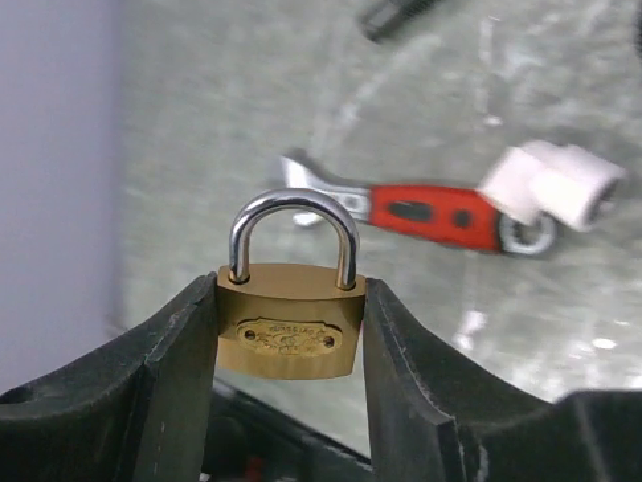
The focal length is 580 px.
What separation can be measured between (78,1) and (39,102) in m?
0.134

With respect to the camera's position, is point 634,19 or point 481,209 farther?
point 481,209

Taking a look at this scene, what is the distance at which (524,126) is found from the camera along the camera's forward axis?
13.26 inches

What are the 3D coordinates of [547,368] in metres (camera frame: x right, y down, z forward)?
(0.132, 0.074, 0.339)

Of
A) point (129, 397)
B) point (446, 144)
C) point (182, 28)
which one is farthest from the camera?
point (182, 28)

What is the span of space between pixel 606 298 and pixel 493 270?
0.068m

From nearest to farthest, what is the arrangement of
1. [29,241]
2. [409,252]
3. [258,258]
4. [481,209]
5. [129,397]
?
[129,397], [481,209], [409,252], [258,258], [29,241]

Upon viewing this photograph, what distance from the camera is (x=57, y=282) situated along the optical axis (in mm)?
707

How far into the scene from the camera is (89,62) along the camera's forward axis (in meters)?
0.698

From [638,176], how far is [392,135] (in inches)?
6.48

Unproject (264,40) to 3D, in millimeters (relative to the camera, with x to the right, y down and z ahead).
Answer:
(-50, -178, 501)

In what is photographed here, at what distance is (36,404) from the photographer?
0.068 metres

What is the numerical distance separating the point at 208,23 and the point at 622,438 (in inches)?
23.33

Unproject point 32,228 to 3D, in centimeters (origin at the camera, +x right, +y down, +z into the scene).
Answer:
(-34.4, -1.5, 67.7)

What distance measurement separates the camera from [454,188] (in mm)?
364

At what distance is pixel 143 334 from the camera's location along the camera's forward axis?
0.102 meters

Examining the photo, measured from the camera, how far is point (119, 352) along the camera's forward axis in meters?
0.093

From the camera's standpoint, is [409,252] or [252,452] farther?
[252,452]

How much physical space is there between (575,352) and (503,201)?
0.098m

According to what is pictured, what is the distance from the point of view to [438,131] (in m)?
0.380

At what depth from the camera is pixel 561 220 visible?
298 mm

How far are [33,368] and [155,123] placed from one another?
33.7cm

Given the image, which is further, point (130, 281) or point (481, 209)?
point (130, 281)
